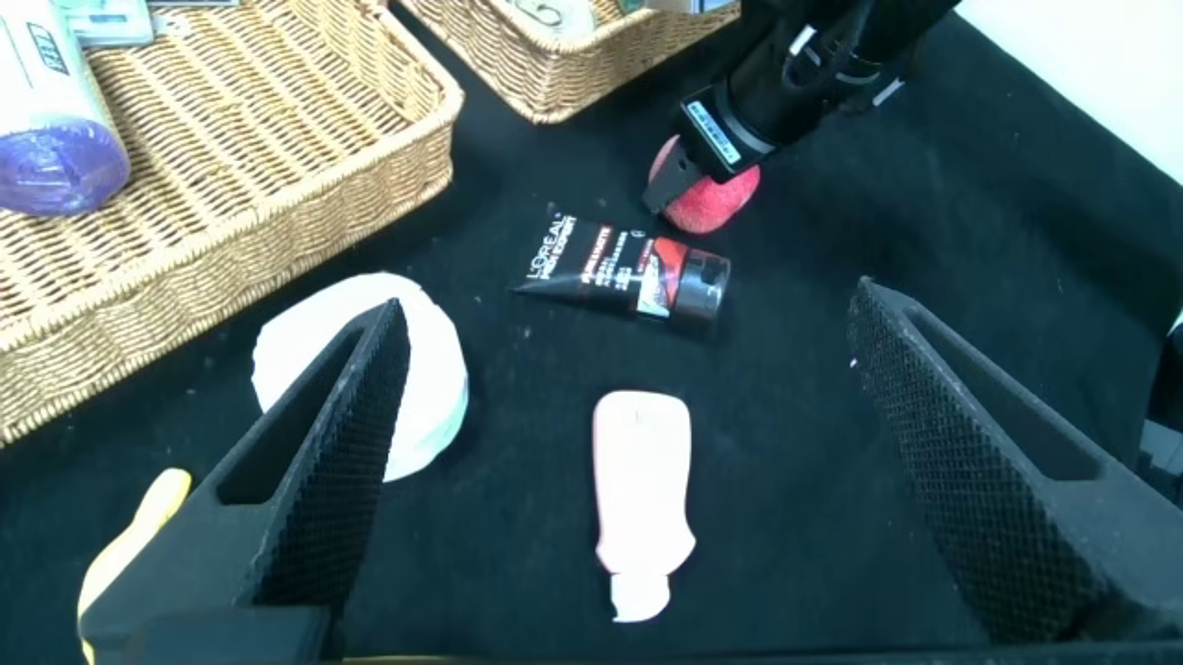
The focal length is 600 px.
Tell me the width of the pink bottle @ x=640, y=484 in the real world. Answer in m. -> 0.047
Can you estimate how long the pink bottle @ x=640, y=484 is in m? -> 0.113
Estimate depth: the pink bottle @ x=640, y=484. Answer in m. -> 0.307
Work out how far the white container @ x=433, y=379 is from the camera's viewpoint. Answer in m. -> 0.298
